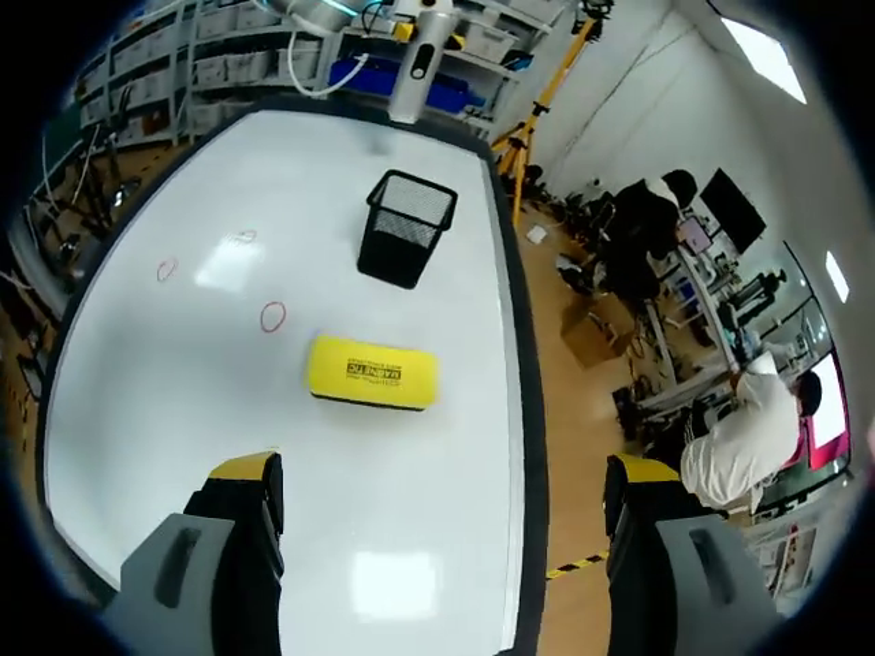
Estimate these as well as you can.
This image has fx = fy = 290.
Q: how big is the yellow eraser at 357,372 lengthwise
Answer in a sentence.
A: It comes to about 11.0 centimetres.
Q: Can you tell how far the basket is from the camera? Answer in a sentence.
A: Its depth is about 23.5 centimetres.
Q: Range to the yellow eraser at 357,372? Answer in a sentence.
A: It's roughly 22.8 centimetres from the lens.
